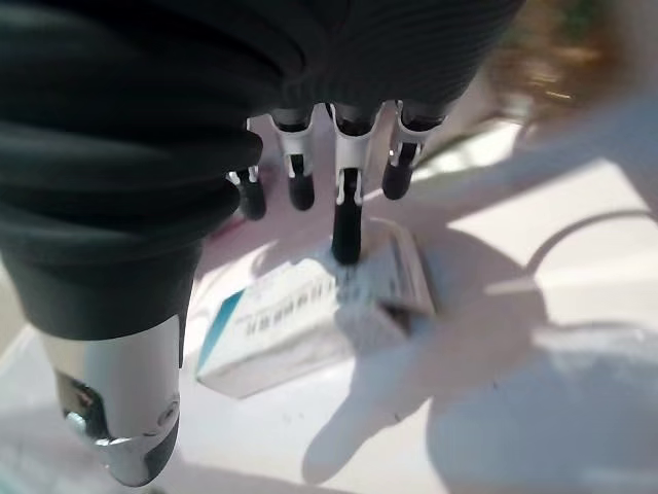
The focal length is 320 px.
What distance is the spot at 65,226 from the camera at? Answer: 37 millimetres
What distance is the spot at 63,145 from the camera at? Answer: 32 millimetres
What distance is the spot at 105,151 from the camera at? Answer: 34 millimetres
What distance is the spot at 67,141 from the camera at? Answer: 32 millimetres
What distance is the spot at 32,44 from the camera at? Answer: 28 millimetres
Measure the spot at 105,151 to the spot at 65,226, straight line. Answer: 11 millimetres
